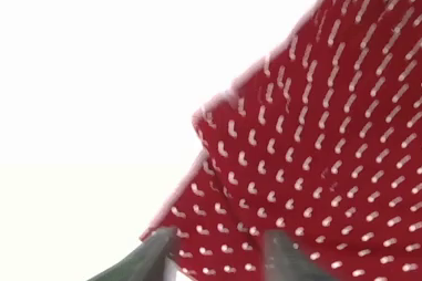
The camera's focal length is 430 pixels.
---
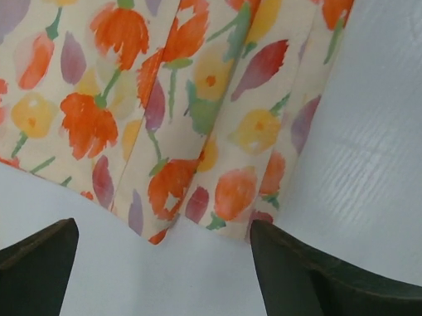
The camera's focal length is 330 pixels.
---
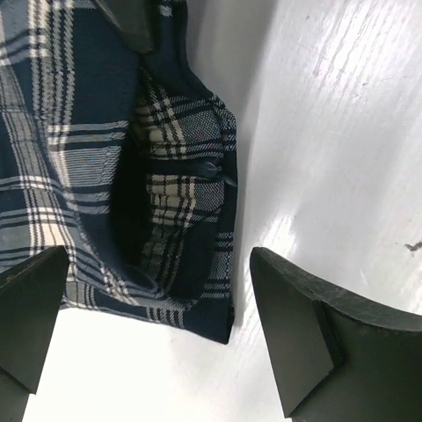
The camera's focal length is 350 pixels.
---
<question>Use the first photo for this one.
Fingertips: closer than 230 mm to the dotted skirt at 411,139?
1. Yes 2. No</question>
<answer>1</answer>
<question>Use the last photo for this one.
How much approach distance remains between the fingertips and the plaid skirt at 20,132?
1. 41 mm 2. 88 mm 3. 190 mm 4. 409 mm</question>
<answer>2</answer>
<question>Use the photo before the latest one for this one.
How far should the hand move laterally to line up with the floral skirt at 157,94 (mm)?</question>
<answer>Left by 5 mm</answer>
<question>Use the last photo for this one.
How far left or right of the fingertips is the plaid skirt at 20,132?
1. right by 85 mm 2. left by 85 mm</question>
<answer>2</answer>
